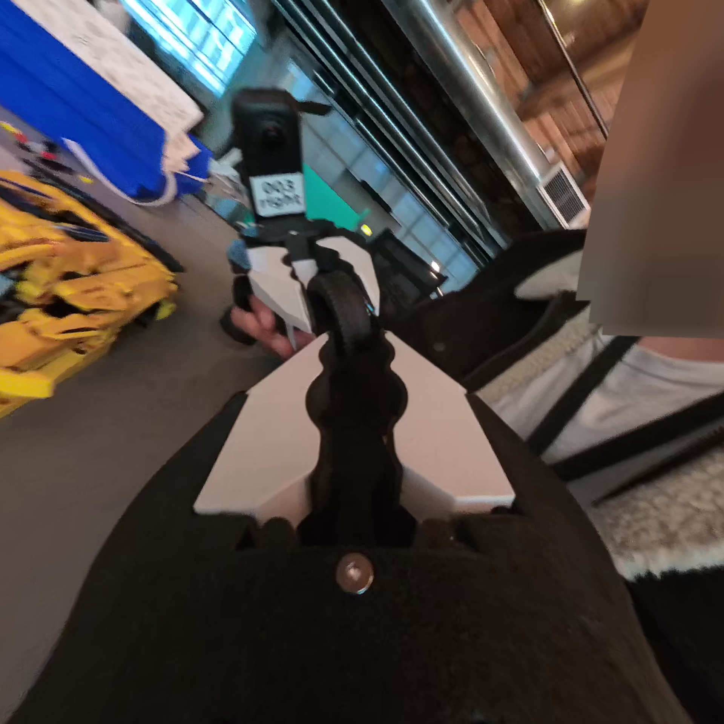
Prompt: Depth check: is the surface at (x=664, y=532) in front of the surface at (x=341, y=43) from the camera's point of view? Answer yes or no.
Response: Yes.

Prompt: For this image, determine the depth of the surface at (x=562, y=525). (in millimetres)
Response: Depth: 60 millimeters.

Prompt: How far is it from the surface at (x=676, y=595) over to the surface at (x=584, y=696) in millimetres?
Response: Just about 169 millimeters.

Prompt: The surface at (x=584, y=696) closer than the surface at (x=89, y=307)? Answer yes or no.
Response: Yes.

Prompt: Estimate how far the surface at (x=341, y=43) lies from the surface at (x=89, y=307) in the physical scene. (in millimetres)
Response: It comes to 6236 millimeters.

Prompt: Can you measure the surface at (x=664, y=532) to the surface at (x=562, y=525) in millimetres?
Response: 144 millimeters or so.

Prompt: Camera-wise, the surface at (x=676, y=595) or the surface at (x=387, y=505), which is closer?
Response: The closer one is the surface at (x=676, y=595).

